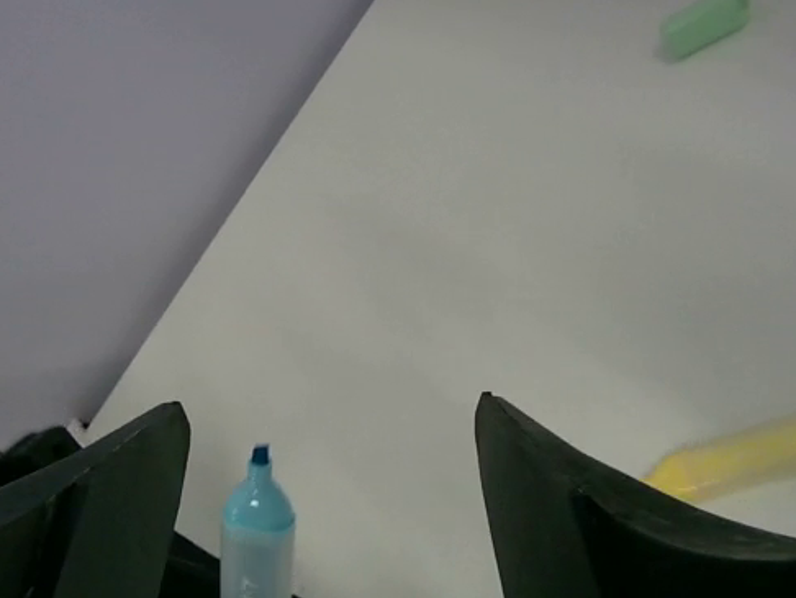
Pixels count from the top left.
Is the mint green block at [719, 13] sitting left or right of the fingertips? Reply in plain English. Right, as far as I can tell.
In the direction the gripper is pointing, how far off is the mint green block at [719, 13]? Roughly is fine. Reply in plain English. Estimated 27 cm.
